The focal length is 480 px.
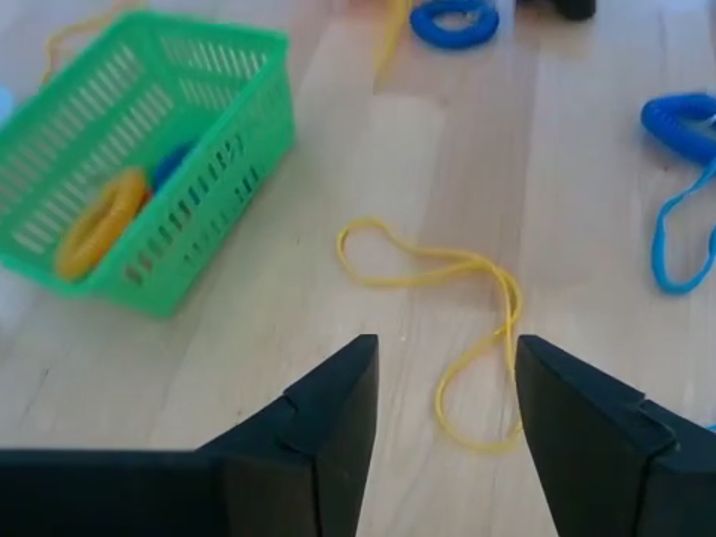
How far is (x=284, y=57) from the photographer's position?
9.23 inches

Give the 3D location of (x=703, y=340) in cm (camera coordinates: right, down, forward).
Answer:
(13.5, 2.8, 17.5)

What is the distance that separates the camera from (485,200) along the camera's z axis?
23.2cm

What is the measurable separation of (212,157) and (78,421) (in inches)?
5.08

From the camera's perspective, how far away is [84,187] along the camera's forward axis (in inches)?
10.90

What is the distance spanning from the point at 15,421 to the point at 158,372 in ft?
0.22

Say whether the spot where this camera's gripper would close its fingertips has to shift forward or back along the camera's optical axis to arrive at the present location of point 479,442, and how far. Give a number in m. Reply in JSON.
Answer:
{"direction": "forward", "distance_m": 0.068}

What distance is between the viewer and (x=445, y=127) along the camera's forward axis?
0.26m

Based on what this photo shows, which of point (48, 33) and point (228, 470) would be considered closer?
point (228, 470)

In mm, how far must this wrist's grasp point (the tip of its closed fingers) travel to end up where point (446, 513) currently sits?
90

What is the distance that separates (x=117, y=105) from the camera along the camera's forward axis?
11.08 inches

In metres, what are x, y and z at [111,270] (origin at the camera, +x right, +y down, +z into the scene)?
(-0.091, 0.001, 0.186)

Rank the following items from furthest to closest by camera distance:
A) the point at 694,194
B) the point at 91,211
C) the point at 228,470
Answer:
the point at 91,211, the point at 694,194, the point at 228,470

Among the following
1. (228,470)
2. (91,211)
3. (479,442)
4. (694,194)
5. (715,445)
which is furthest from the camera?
(91,211)

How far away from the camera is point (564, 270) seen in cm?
20.4

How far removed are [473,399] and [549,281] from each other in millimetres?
62

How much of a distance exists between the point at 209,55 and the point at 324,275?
5.53 inches

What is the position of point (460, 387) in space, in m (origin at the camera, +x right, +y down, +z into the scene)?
(0.041, 0.047, 0.189)

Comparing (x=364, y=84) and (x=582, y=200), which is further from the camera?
(x=364, y=84)

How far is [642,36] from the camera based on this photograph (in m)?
0.27

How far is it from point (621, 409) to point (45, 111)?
0.29m

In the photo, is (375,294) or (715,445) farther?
(375,294)

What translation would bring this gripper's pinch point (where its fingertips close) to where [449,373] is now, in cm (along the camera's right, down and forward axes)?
(1.7, 2.2, 8.4)

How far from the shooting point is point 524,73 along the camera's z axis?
0.27 meters

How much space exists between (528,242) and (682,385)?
0.276 feet

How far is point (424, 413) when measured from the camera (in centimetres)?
18.6

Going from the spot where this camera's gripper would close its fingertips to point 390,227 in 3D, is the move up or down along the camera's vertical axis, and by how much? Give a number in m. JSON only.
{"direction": "up", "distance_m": 0.040}
